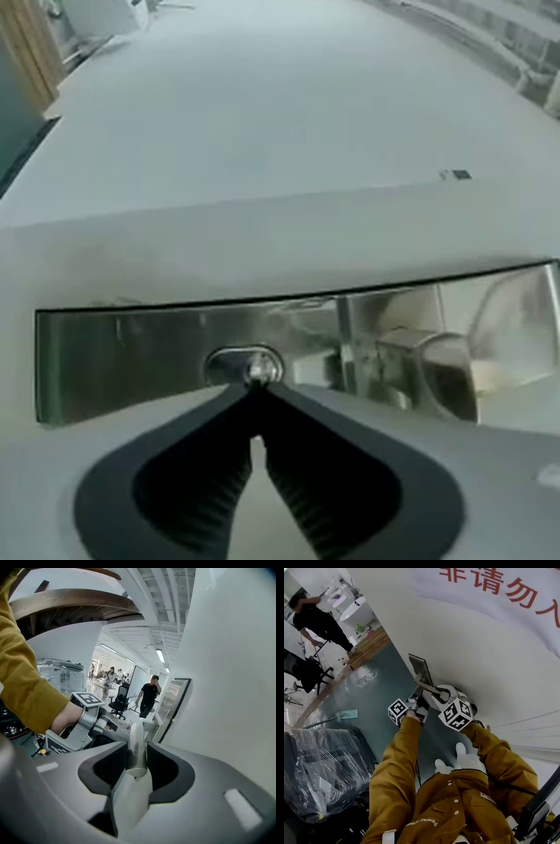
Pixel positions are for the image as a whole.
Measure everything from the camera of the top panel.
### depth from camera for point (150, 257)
Around 17.2 centimeters.

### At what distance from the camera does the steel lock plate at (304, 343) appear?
Around 16.2 centimeters.

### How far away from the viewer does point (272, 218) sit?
Around 18.2 centimeters.

